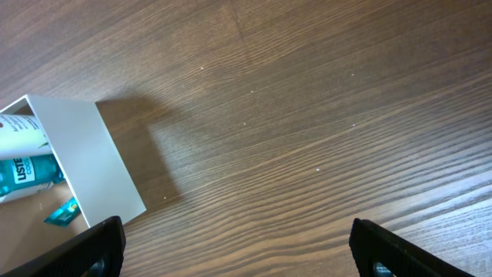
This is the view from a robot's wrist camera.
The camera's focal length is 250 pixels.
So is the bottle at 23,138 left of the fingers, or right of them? Left, that's it.
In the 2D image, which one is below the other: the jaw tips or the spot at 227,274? In the 2D image, the spot at 227,274 is below the jaw tips.
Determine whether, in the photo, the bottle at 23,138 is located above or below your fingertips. The bottle at 23,138 appears above the fingertips in the photo.
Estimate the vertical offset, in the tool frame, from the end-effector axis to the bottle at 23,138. Move the gripper 4.2 centimetres down.
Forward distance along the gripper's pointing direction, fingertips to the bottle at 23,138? That'd be 17.3 centimetres.
